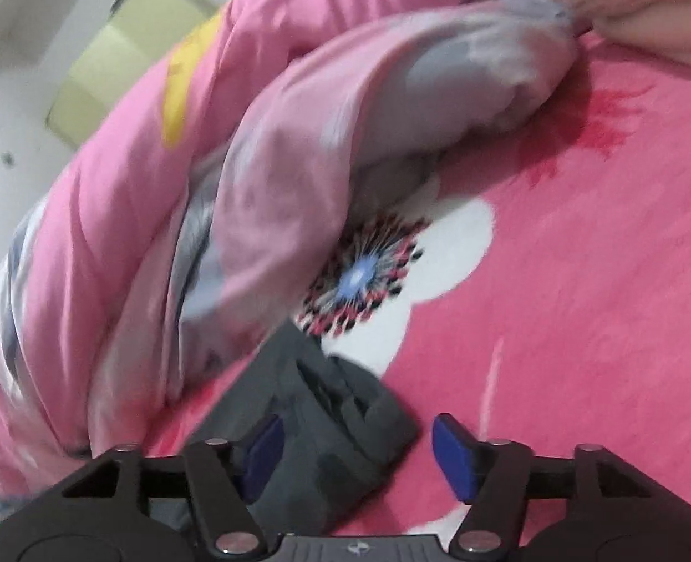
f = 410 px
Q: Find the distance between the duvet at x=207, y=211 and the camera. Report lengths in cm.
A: 37.5 centimetres.
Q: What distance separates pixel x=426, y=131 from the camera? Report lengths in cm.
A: 28.9 centimetres.
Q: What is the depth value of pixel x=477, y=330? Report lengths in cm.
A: 19.6 centimetres.
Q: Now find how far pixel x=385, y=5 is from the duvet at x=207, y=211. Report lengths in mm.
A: 258 millimetres.
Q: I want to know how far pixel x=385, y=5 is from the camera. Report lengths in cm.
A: 32.8 centimetres.
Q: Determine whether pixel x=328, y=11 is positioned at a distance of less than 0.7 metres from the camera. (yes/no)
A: Yes.
